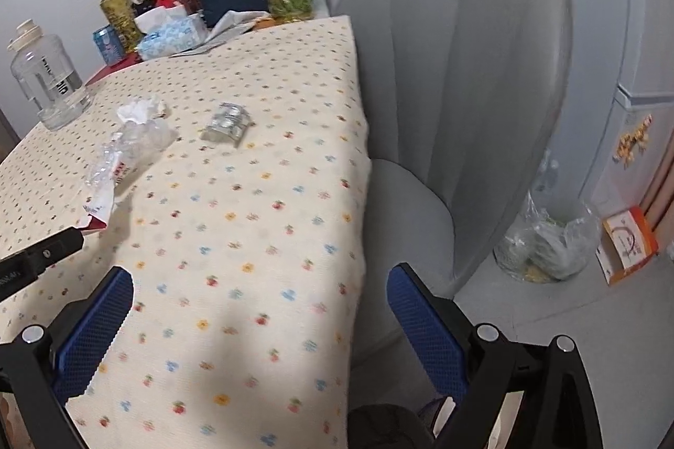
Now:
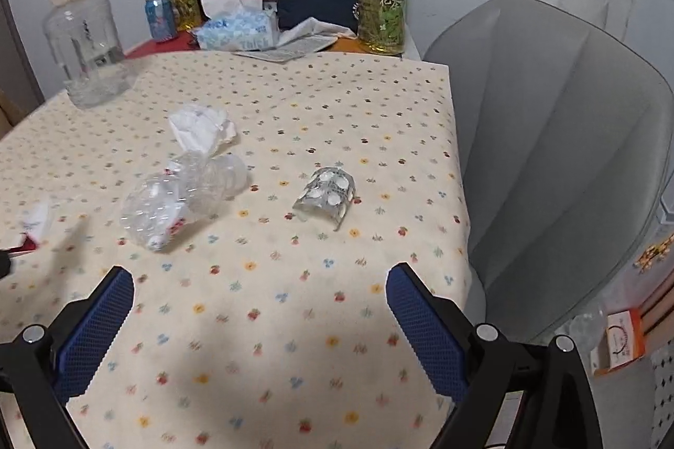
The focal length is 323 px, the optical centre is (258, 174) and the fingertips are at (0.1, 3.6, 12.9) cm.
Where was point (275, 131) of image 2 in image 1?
[197, 99]
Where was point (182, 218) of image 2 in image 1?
[121, 164]
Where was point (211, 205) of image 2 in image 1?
[147, 156]
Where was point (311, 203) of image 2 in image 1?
[211, 129]
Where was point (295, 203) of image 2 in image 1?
[203, 135]
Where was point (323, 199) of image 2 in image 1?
[219, 125]
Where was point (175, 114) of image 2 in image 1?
[120, 107]
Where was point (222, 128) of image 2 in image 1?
[153, 105]
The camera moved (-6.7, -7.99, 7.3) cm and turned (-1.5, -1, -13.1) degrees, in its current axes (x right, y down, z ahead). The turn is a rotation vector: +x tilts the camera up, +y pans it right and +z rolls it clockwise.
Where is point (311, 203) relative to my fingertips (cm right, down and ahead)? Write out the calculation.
Same point in image 1: (211, 129)
Lens distortion: small
With the camera's turn undone = (211, 129) rotated by (1.5, 1, 13.1) degrees = (229, 112)
Shift in y = 112 - 203 = -91 px
Pixels from centre = 112 - 174 = -62 px
Depth = (focal length · move down - pixels from centre · move ahead) / shift = (323 · (-7.99) - (-62) · 7.3) / (-91) = (-2580.77 - (-452.6)) / (-91) = -2128.17 / (-91) = 23.4 cm
Right of the camera = (x - centre x) · depth / focal length = (311 - 258) · 23.4 / 323 = 3.8 cm
Down from the camera = (y - centre y) · depth / focal length = (203 - 174) · 23.4 / 323 = 2.1 cm
From the fingertips = (right, down, depth) - fingertips = (3.8, 2.1, 23.4) - (0.1, 3.6, 12.9) = (3.7, -1.5, 10.5) cm
Between the fingers? no
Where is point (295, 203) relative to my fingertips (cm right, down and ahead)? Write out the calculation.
Same point in image 1: (203, 135)
Lens distortion: small
With the camera's turn undone = (203, 135) rotated by (1.5, 1, 13.1) degrees = (220, 116)
Shift in y = 116 - 203 = -87 px
Pixels from centre = 116 - 174 = -58 px
Depth = (focal length · move down - pixels from centre · move ahead) / shift = (323 · (-7.99) - (-58) · 7.3) / (-87) = (-2580.77 - (-423.4)) / (-87) = -2157.37 / (-87) = 24.8 cm
Right of the camera = (x - centre x) · depth / focal length = (295 - 258) · 24.8 / 323 = 2.8 cm
Down from the camera = (y - centre y) · depth / focal length = (203 - 174) · 24.8 / 323 = 2.2 cm
From the fingertips = (right, down, depth) - fingertips = (2.8, 2.2, 24.8) - (0.1, 3.6, 12.9) = (2.7, -1.4, 11.9) cm
Between the fingers? no
